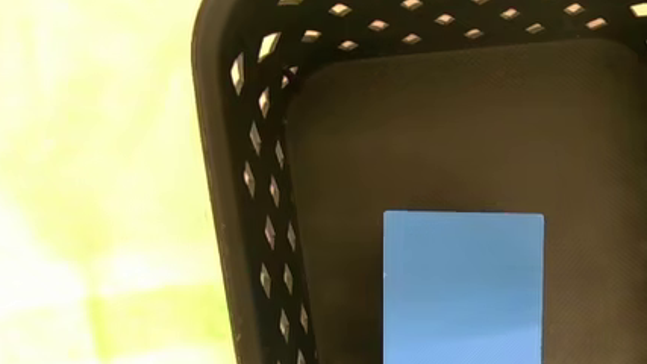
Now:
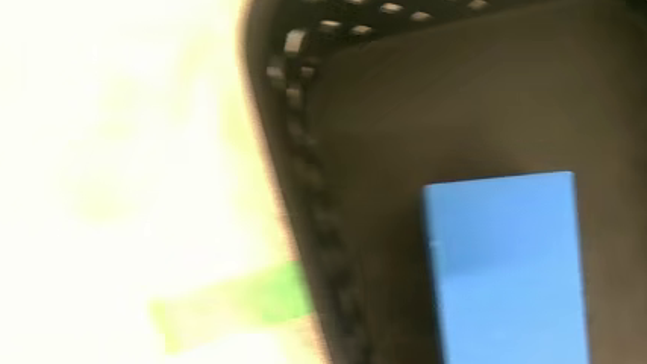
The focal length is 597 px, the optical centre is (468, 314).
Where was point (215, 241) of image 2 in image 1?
[168, 245]
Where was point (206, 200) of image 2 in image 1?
[165, 201]
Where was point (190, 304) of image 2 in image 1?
[131, 307]
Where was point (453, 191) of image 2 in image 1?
[417, 220]
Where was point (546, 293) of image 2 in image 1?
[502, 343]
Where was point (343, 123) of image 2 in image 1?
[319, 139]
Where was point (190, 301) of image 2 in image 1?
[131, 304]
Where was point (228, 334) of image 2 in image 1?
[166, 345]
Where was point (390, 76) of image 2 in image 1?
[375, 97]
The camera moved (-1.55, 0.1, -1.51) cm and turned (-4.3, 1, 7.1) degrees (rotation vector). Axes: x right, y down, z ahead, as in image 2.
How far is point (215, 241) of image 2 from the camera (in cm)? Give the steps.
In image 1: (168, 245)
Lens distortion: small
With the camera's turn undone = (168, 245) rotated by (4.3, -1, -7.1) degrees = (143, 238)
Disparity in x = 143 − 215 = -72 px
Pixels from centre = 143 − 468 = -325 px
Depth = (focal length × move right − pixels from centre × move ahead) / disparity = (597 × (-1.55) − (-325) × (-1.51)) / (-72) = (-925.35 − 490.75) / (-72) = -1416.1 / (-72) = 19.7 cm
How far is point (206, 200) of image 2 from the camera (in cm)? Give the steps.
In image 1: (165, 201)
Lens distortion: small
With the camera's turn undone = (165, 201) rotated by (4.3, -1, -7.1) degrees = (132, 193)
Disparity in x = 132 − 206 = -74 px
Pixels from centre = 132 − 468 = -336 px
Depth = (focal length × move right − pixels from centre × move ahead) / disparity = (597 × (-1.55) − (-336) × (-1.51)) / (-74) = (-925.35 − 507.36) / (-74) = -1432.71 / (-74) = 19.4 cm
